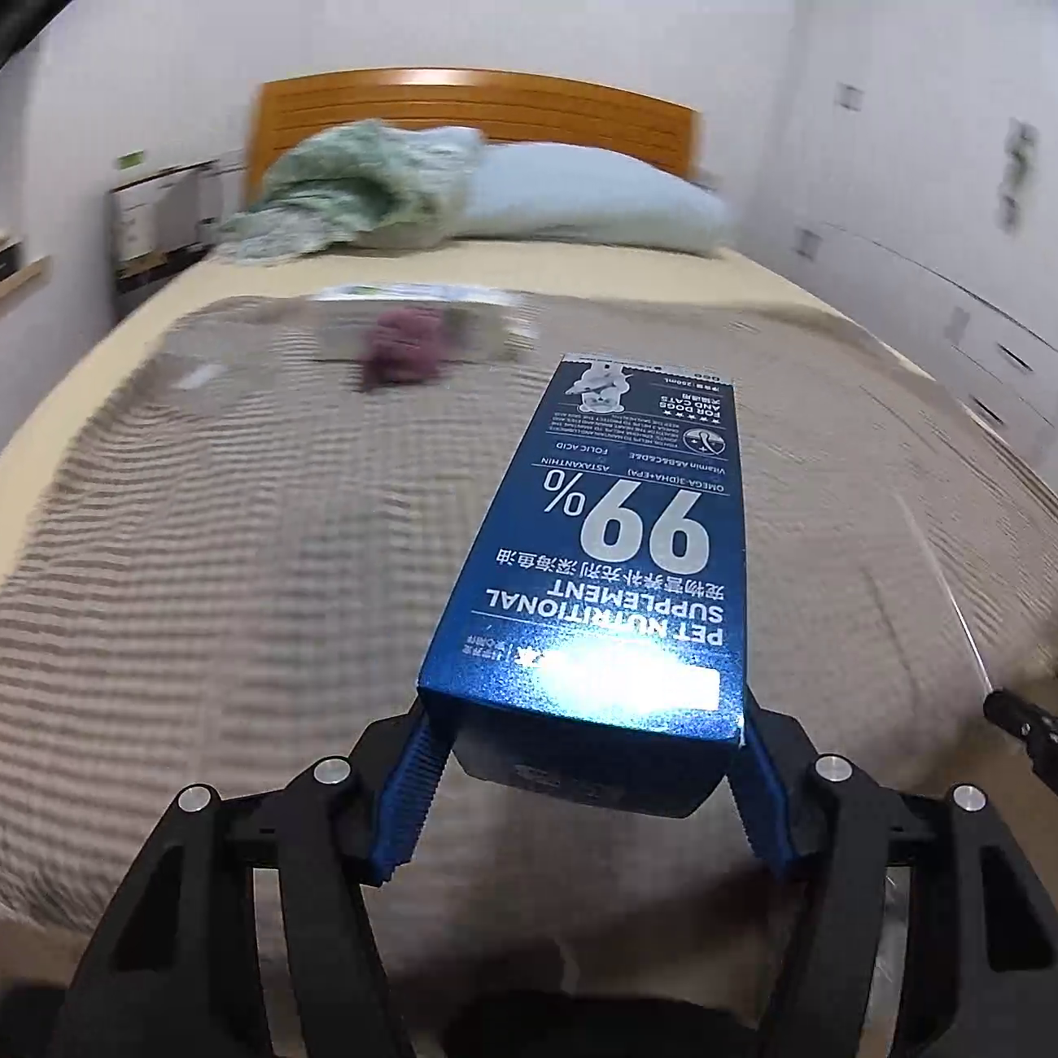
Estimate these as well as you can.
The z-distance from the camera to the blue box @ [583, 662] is 3.3 inches.
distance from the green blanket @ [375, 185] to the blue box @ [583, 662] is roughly 43.6 inches
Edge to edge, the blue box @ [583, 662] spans 2.1 inches.
